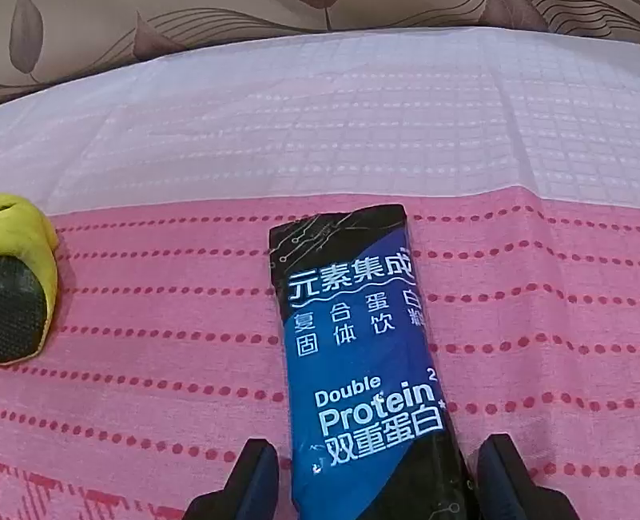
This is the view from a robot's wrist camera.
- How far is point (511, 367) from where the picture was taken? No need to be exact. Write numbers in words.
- Thirteen centimetres.
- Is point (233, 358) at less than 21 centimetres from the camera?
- Yes.
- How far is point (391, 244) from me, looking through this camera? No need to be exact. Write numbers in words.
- Fifteen centimetres.
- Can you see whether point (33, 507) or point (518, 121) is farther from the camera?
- Point (518, 121).
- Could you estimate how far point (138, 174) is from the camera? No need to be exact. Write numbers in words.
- Twenty-four centimetres.
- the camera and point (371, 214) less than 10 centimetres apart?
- No.
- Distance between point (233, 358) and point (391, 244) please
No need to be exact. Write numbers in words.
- Six centimetres.
